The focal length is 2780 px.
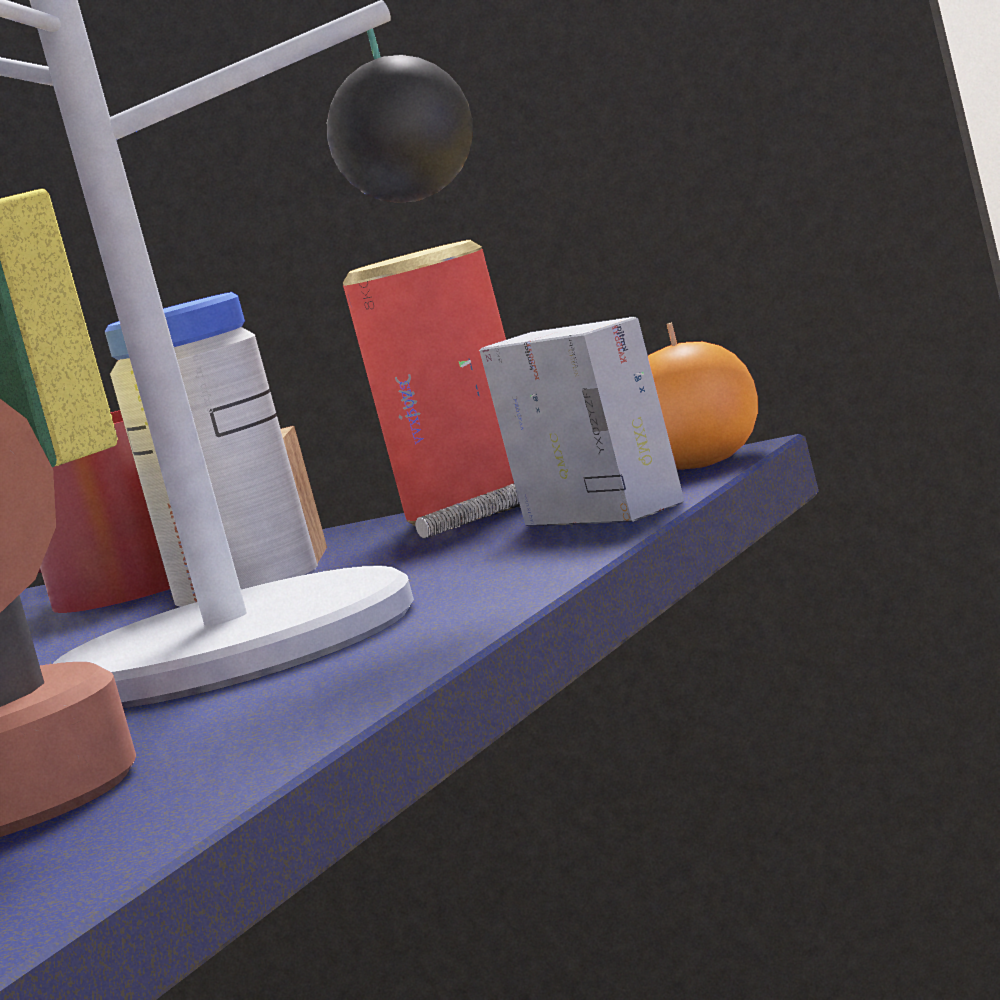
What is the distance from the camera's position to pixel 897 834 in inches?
65.99

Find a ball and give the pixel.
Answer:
(399, 129)

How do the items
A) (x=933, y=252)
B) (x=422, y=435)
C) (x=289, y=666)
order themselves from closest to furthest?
(x=289, y=666) < (x=422, y=435) < (x=933, y=252)

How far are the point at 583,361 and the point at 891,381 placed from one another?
0.520 metres

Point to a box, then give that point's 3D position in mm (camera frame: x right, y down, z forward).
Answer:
(582, 424), at (34, -31, 1145)

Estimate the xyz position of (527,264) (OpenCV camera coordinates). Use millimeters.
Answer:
(17, -143, 1688)

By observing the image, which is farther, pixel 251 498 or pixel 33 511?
pixel 251 498

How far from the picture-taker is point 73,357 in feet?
3.697

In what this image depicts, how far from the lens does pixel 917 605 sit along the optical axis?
163.9 centimetres

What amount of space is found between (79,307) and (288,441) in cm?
16.1

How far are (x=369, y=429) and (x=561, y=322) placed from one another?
15.1 centimetres

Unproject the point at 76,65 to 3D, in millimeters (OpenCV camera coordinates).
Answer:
(-157, -161, 1032)

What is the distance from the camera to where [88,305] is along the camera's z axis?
1.816 m

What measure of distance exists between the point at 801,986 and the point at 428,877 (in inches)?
10.06

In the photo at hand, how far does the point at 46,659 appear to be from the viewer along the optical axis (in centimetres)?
118.4

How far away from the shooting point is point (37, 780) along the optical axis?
84.4 centimetres

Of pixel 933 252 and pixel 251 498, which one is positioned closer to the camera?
pixel 251 498

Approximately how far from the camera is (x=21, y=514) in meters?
0.851

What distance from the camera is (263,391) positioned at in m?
1.187
